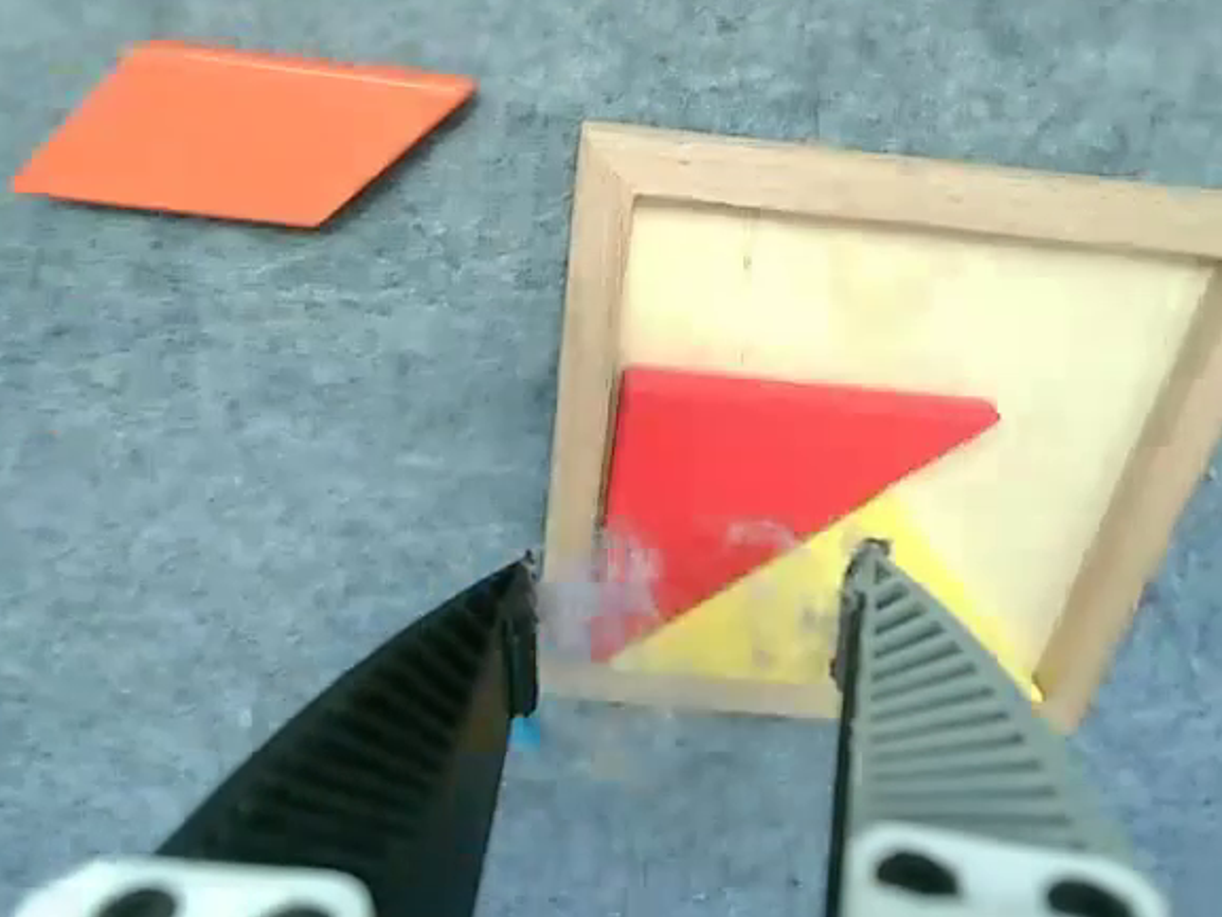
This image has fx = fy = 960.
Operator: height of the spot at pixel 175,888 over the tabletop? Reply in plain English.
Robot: It's 114 mm up.
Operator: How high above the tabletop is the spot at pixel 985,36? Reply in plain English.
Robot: It's 0 mm up.
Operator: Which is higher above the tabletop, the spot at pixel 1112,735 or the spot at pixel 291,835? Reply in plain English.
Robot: The spot at pixel 291,835 is higher.
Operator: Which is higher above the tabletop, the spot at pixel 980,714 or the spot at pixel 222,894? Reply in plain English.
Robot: It's the spot at pixel 222,894.
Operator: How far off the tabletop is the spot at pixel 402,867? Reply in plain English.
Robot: It's 107 mm up.
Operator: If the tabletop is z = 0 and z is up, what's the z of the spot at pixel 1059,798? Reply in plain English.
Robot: Its height is 103 mm.
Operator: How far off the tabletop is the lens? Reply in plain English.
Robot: It's 160 mm up.
